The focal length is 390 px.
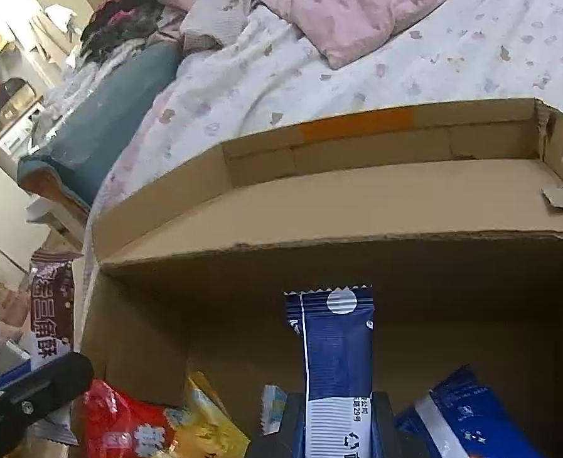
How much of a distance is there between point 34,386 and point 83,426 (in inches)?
4.16

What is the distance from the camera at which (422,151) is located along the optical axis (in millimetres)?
291

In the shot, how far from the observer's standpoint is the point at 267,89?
1.899ft

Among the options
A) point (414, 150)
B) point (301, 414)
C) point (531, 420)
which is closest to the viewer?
point (301, 414)

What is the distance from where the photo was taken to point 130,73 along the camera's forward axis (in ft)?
2.052

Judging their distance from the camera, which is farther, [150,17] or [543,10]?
[150,17]

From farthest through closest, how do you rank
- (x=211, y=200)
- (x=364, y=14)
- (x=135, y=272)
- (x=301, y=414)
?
(x=364, y=14) > (x=211, y=200) > (x=135, y=272) > (x=301, y=414)

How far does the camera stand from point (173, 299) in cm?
27.2

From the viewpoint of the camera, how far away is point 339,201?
0.701ft

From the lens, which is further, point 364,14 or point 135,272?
point 364,14

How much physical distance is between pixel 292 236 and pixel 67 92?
82.7cm

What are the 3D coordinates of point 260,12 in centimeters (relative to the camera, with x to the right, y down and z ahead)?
(-6.2, -47.8, 75.6)

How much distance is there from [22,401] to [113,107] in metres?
0.539

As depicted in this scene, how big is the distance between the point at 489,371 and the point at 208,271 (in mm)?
167

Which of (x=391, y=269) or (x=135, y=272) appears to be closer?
(x=391, y=269)

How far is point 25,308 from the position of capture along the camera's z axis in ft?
6.211

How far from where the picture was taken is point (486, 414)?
131 mm

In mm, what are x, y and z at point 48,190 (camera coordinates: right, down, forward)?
(-317, -67, 459)

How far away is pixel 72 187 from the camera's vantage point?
0.469 meters

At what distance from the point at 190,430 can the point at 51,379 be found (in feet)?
0.308

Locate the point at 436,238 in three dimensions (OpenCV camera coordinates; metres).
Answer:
(0.057, 0.002, 0.136)

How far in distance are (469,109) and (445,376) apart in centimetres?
19.8

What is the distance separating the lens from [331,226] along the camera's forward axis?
0.560 ft
